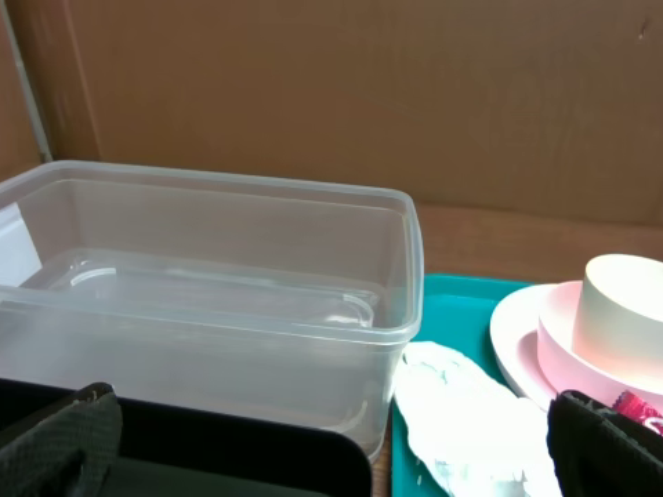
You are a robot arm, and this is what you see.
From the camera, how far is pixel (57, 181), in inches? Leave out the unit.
15.3
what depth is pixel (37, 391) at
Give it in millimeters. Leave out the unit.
249
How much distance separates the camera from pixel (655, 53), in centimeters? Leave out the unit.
48.9
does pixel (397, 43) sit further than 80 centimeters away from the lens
No.
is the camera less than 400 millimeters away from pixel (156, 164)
No.
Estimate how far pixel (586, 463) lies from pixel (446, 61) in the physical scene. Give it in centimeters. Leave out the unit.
52.6
